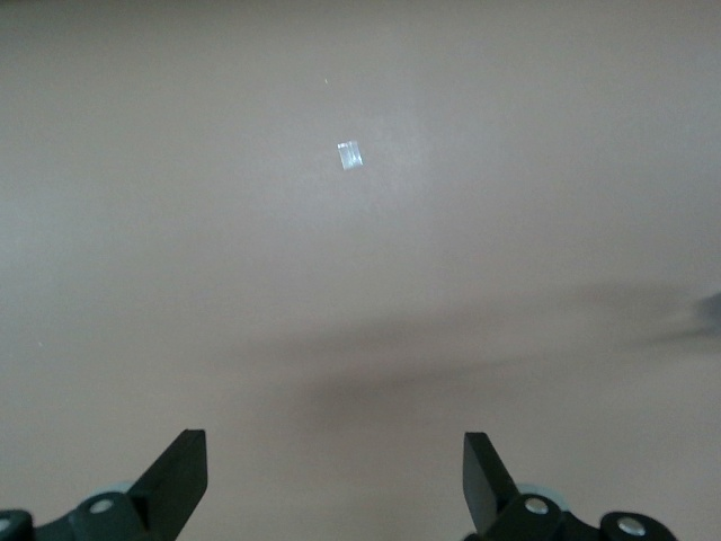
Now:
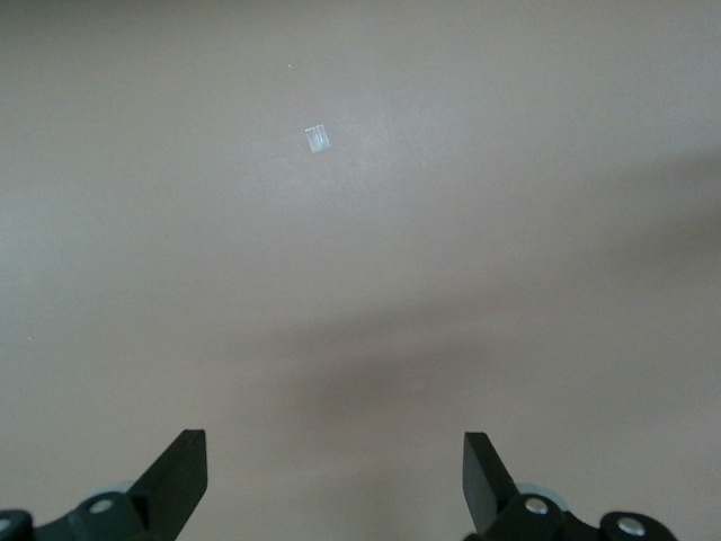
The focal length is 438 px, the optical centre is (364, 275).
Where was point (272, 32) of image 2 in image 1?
[310, 46]
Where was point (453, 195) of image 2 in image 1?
[485, 220]
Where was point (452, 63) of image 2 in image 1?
[491, 87]
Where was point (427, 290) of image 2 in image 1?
[453, 315]
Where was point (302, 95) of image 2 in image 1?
[337, 110]
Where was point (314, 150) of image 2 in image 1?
[346, 167]
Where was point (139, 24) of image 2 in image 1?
[176, 31]
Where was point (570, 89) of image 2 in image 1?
[609, 119]
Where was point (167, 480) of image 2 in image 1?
on the gripper
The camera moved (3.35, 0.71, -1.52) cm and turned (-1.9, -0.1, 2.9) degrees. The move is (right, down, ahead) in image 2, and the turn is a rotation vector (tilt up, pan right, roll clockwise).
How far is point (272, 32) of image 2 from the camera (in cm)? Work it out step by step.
Match in image 1: (310, 46)
Lens distortion: small
Without the rotation = (310, 46) rotated by (1.9, 0.1, -2.9) degrees = (298, 30)
Disparity in x = 298 - 272 = 26 px
Pixels from centre = 298 - 364 = -66 px
Depth = (focal length · move right - pixels from centre · move ahead) / disparity = (438 · 3.35 - (-66) · (-1.52)) / 26 = (1467.3 - 100.32) / 26 = 1366.98 / 26 = 52.6 cm
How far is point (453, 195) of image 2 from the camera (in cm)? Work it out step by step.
Match in image 1: (485, 220)
Lens distortion: small
Without the rotation = (485, 220) rotated by (1.9, 0.1, -2.9) degrees = (483, 199)
Disparity in x = 483 - 453 = 30 px
Pixels from centre = 483 - 364 = 119 px
Depth = (focal length · move right - pixels from centre · move ahead) / disparity = (438 · 3.35 - 119 · (-1.52)) / 30 = (1467.3 - (-180.88)) / 30 = 1648.18 / 30 = 54.9 cm
